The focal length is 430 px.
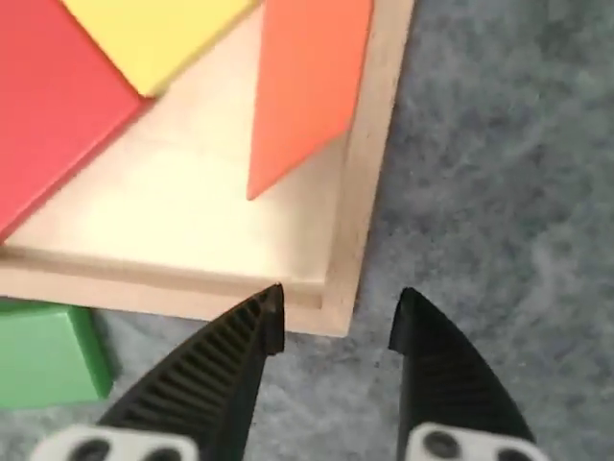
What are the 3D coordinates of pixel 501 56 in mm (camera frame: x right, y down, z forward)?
(48, -45, 113)

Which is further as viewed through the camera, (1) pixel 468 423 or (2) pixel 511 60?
(2) pixel 511 60

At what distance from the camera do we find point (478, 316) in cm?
13.5

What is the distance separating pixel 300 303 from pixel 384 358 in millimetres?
36

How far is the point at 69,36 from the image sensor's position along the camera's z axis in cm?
10.5

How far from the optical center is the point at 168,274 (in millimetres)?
131

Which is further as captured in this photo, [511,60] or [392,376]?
[392,376]

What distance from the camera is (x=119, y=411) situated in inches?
3.12

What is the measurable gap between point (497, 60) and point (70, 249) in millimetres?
131

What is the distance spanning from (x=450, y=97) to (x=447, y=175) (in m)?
0.021

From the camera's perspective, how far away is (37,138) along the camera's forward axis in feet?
0.372

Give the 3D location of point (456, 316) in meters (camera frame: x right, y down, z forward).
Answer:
(0.044, 0.027, 0.136)

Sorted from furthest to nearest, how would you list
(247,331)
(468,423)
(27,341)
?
1. (27,341)
2. (247,331)
3. (468,423)

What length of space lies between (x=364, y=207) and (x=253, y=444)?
0.096m

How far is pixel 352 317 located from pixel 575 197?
0.073 meters

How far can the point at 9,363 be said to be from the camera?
136mm

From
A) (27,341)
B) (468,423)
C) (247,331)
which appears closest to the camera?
(468,423)

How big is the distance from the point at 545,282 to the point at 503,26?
74 mm

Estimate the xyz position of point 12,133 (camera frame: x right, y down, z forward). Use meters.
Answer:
(-0.079, -0.026, 0.113)

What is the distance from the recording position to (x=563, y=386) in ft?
0.465

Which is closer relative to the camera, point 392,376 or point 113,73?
point 113,73

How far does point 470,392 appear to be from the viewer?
8.7 cm

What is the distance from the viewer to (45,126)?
0.113 metres
